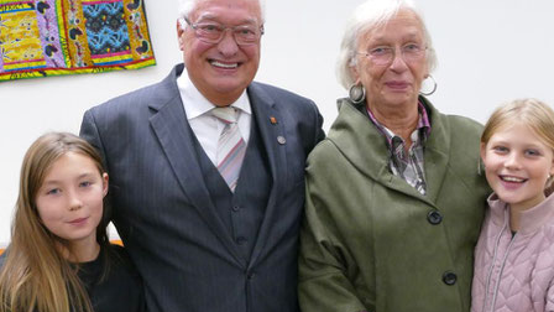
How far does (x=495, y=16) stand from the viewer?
268 centimetres

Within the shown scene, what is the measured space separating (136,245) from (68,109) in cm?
150

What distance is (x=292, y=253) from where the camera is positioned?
1.53 m

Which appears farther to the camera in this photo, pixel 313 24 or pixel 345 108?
pixel 313 24

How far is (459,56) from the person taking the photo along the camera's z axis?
107 inches

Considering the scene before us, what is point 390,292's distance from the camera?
1422mm

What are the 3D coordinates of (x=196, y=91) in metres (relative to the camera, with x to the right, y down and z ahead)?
(-0.22, -0.18, 1.54)

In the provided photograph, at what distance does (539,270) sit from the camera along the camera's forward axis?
1.28m

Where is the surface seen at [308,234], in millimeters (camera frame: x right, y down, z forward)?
(86, 214, 1515)

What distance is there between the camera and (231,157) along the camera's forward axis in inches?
59.6

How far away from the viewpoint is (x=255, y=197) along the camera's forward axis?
149 centimetres

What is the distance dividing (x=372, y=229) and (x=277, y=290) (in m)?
0.31

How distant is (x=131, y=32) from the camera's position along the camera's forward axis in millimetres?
2698

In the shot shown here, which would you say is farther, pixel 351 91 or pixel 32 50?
pixel 32 50

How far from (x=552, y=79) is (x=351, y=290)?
1830 millimetres

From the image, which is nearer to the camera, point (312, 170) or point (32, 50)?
point (312, 170)

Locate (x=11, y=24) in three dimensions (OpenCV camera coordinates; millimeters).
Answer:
(-1259, -624, 2706)

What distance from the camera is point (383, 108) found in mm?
1515

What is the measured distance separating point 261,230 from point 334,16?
1.57 meters

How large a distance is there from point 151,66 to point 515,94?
179 cm

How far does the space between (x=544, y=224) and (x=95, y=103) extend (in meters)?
2.18
